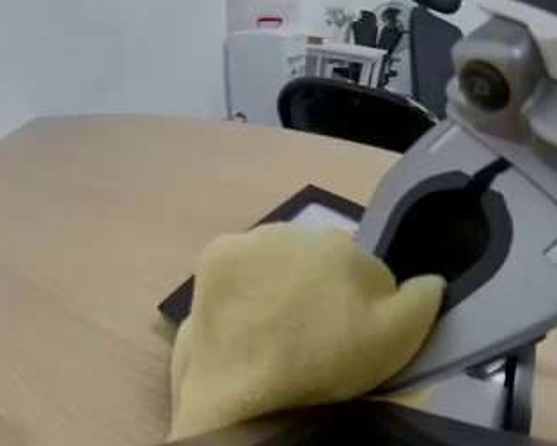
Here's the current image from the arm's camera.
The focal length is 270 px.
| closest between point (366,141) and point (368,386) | point (368,386) |
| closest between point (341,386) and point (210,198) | point (341,386) |
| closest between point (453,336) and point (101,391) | point (453,336) |
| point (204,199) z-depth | 24 cm |
